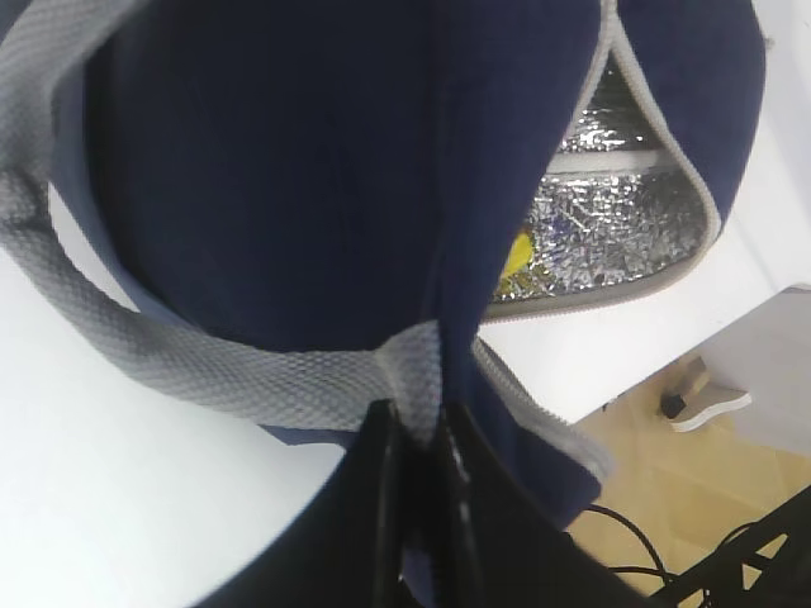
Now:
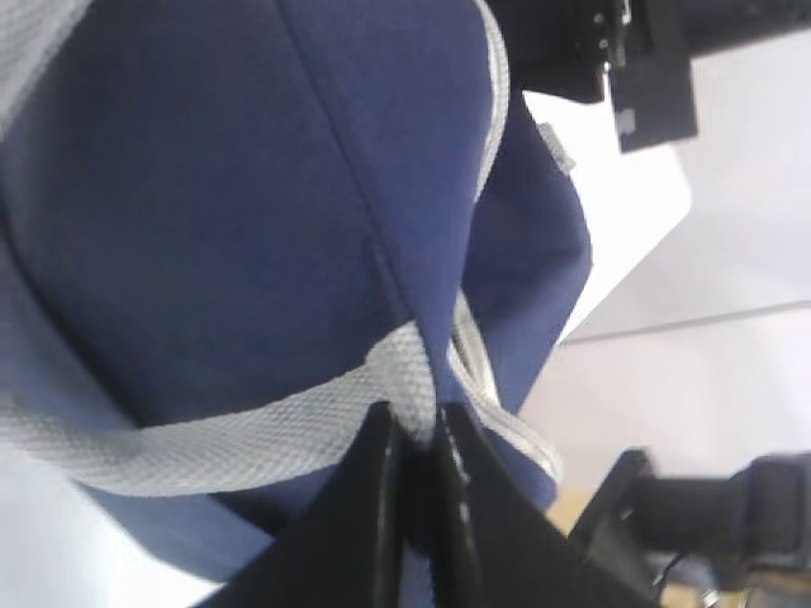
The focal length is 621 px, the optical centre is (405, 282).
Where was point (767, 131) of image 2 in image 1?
out of view
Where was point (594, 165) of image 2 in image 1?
out of view
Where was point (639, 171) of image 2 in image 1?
out of view
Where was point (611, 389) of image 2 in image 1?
out of view
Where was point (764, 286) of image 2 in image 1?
out of view
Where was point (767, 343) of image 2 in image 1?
out of view
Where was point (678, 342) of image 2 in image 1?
out of view
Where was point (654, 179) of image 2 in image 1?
out of view
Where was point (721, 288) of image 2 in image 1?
out of view
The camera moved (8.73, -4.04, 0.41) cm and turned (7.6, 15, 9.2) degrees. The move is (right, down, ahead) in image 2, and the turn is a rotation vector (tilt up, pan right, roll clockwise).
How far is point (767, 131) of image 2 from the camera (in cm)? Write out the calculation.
Same point in image 1: out of view, so can't triangulate
Estimated depth ~ 80.2 cm
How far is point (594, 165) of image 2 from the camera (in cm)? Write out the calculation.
Same point in image 1: out of view, so can't triangulate
Estimated depth ~ 69.0 cm
